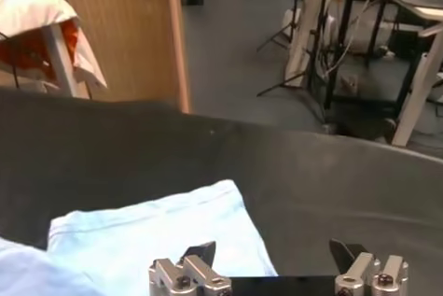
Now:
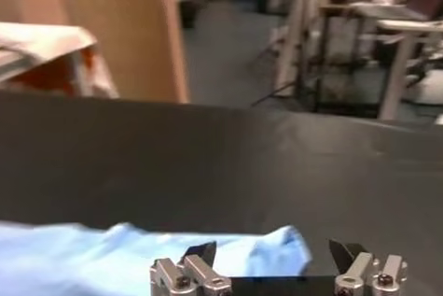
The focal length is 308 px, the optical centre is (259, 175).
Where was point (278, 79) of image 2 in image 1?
[289, 67]
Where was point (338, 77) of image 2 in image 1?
[352, 68]
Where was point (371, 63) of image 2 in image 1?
[389, 54]
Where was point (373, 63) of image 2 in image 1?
[390, 55]
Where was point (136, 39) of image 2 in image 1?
[134, 14]
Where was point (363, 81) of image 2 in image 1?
[379, 74]
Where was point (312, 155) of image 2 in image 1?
[357, 216]
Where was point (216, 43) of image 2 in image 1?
[225, 23]
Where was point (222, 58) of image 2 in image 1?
[230, 39]
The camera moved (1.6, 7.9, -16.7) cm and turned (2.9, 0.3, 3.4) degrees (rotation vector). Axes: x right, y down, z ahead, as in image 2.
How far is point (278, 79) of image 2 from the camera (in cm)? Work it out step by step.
In image 1: (289, 67)
Lens distortion: small
Corrected for the turn = (289, 67) rotated by (-2.9, -0.3, -3.4) degrees = (281, 83)
Shift in y = 83 - 79 = 4 px, too small to triangulate
Depth ~ 270.3 cm
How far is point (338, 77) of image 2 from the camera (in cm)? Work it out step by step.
In image 1: (352, 68)
Lens distortion: small
Corrected for the turn = (352, 68) rotated by (-2.9, -0.3, -3.4) degrees = (343, 80)
Shift in x = 343 - 338 = 5 px, too small to triangulate
Depth ~ 301.6 cm
